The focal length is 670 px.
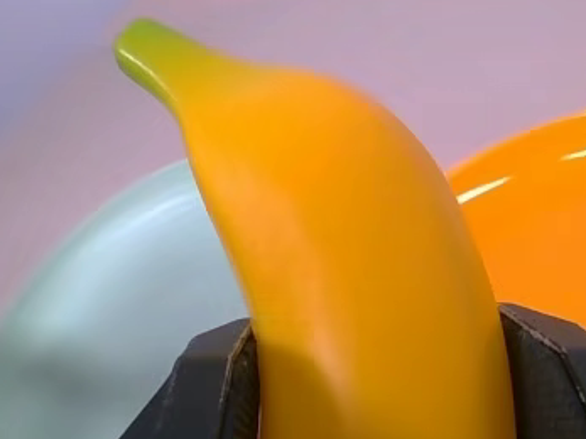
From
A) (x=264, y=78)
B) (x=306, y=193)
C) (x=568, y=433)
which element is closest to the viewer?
(x=568, y=433)

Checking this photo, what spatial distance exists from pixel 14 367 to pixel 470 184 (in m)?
0.24

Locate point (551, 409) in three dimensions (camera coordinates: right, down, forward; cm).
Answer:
(2.9, 2.2, 7.3)

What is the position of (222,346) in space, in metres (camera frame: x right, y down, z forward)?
(-0.009, 0.016, 0.082)

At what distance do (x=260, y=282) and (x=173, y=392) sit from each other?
2.1 centimetres

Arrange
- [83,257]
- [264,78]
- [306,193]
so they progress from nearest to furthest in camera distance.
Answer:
[306,193]
[264,78]
[83,257]

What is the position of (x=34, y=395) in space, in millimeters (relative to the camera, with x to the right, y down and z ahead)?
(-123, 84, 311)

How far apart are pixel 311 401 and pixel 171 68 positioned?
6.6 cm

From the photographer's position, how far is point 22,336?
345mm

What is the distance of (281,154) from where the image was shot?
0.305 ft

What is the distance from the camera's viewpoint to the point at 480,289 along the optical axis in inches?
3.50

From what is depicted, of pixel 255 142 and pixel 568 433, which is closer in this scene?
pixel 568 433

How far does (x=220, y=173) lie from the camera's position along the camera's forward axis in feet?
0.31

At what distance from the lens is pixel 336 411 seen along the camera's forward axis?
0.08 m

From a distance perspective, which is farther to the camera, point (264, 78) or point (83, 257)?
point (83, 257)

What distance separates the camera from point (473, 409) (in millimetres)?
77

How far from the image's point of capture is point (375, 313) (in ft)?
0.26

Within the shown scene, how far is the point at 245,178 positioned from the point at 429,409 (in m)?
0.04

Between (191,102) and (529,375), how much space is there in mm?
65

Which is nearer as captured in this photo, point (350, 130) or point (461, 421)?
point (461, 421)

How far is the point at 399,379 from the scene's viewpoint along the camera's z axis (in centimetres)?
7.7

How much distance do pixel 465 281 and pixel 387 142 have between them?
24mm

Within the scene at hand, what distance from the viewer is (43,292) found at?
359 mm
